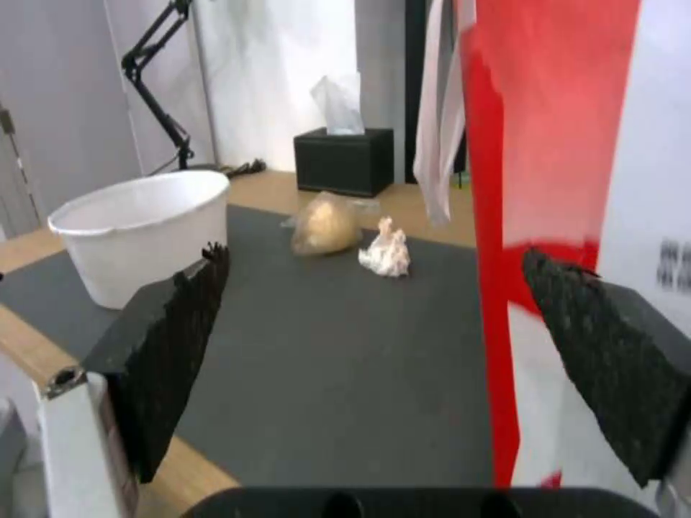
Camera distance of point [251, 106]?
Options: 25 centimeters | 102 centimeters | 51 centimeters

102 centimeters

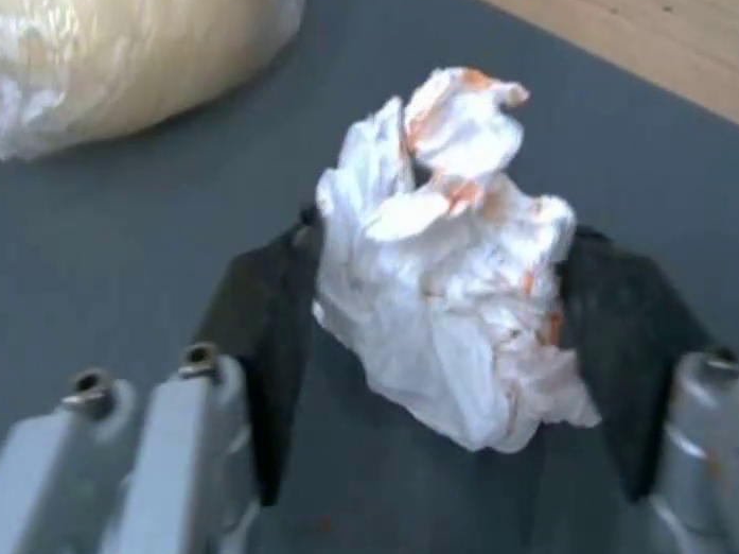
Camera distance of point [440, 356]?
Options: 11 centimeters | 6 centimeters

11 centimeters

